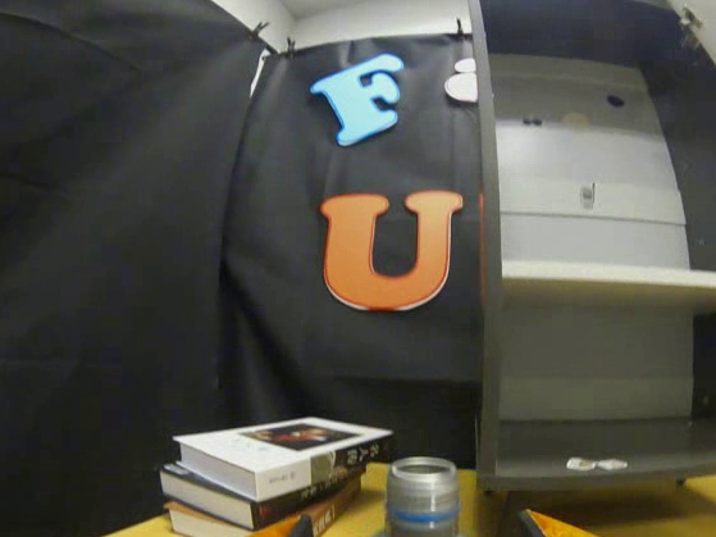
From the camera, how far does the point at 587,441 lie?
37.4 cm

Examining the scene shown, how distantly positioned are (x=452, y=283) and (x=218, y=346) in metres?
0.540

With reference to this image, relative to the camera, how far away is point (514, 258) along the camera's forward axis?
0.579 meters

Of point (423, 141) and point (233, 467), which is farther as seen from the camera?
point (423, 141)

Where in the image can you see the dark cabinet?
(620,260)

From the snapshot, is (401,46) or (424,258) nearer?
(424,258)

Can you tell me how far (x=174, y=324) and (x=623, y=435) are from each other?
0.844m

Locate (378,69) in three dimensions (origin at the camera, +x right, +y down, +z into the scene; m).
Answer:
(0.032, -0.668, 1.079)

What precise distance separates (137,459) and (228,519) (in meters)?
0.457

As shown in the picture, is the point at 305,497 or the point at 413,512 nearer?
the point at 413,512

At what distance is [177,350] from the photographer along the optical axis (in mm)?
804

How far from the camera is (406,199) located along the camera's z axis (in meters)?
0.868

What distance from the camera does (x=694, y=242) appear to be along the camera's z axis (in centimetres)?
48.5

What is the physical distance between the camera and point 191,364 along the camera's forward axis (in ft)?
2.704

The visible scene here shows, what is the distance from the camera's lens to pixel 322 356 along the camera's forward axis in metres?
0.827

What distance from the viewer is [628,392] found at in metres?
0.487

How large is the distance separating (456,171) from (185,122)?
26.50 inches

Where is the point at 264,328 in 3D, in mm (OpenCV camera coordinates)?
(-208, 144, 880)
